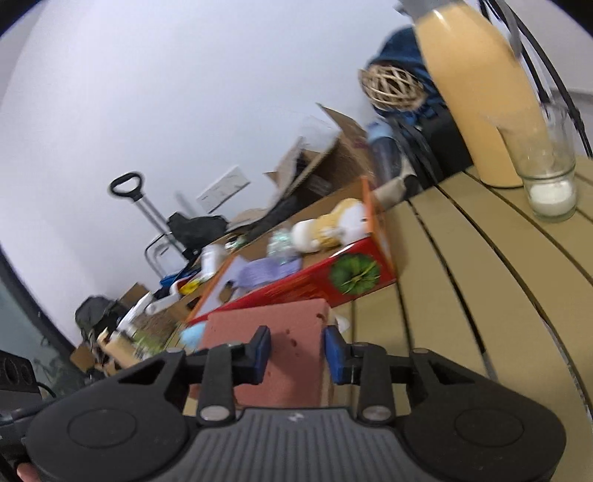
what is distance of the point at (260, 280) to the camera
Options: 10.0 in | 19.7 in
19.7 in

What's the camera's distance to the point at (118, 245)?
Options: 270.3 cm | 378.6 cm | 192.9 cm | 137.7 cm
137.7 cm

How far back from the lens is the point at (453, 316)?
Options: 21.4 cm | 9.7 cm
21.4 cm

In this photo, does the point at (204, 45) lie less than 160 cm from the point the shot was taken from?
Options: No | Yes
Yes

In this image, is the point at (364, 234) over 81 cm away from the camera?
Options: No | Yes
No

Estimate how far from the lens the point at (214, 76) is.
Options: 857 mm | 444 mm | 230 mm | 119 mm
857 mm

